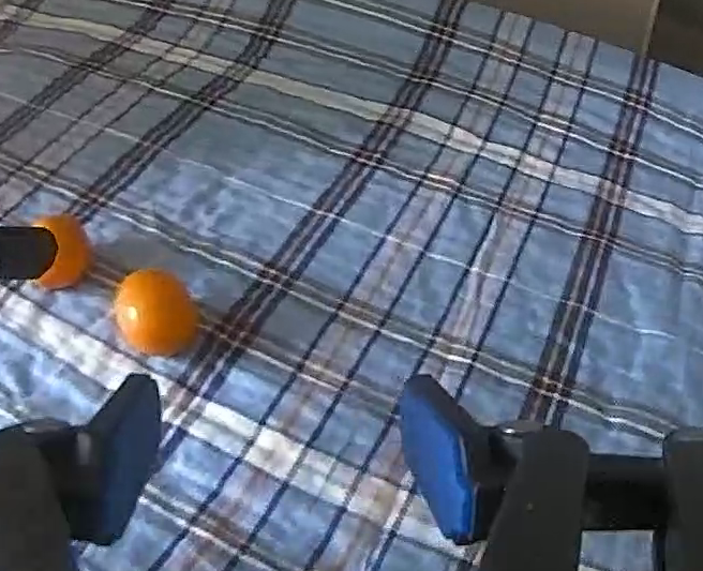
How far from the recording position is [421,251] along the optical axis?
0.37 meters

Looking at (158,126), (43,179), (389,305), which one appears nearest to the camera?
(389,305)

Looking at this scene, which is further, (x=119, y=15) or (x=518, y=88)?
(x=119, y=15)

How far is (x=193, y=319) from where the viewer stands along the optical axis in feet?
1.01

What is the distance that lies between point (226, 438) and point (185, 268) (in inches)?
3.70

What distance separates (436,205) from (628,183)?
0.369ft

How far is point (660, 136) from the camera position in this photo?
43.5cm

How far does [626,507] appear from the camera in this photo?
0.09 meters

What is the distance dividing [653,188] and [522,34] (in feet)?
0.42

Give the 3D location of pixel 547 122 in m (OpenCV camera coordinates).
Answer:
(0.114, -0.092, 0.443)

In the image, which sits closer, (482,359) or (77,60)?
(482,359)

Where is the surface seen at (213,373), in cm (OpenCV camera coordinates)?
(-5.4, 3.5, 31.0)

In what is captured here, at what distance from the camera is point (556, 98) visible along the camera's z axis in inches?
17.69

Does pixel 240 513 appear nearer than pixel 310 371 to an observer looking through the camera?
Yes

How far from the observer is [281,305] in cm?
33.7

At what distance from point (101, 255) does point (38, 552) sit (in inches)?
11.80

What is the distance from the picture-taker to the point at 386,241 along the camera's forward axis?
1.213 feet

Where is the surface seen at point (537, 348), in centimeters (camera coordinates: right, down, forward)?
(7.8, 2.7, 32.9)

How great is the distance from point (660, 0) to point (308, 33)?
261mm

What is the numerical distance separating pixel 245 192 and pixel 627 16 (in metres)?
0.34

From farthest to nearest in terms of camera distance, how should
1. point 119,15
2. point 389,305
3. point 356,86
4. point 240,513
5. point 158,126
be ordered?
point 119,15 → point 356,86 → point 158,126 → point 389,305 → point 240,513

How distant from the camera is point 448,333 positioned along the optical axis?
1.088 feet

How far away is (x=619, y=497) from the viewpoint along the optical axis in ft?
0.29
